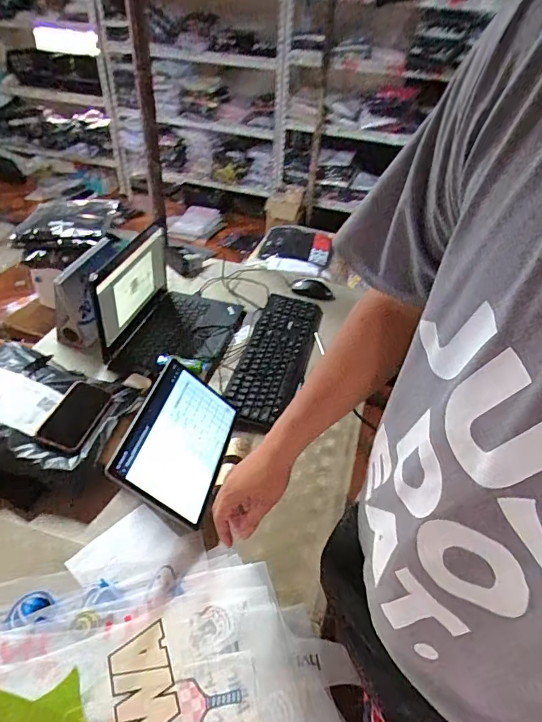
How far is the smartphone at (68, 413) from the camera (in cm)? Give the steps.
Edges: (95, 385), (51, 448)
Actual size across the line of sight ≈ 13.6 cm
Apparent size = sqrt((95 - 51)^2 + (448 - 385)^2) = 77 px
Focal length ≈ 450 px
Distance = focal length * actual size / apparent size = 450 * 13.6 / 77 = 79.5 cm
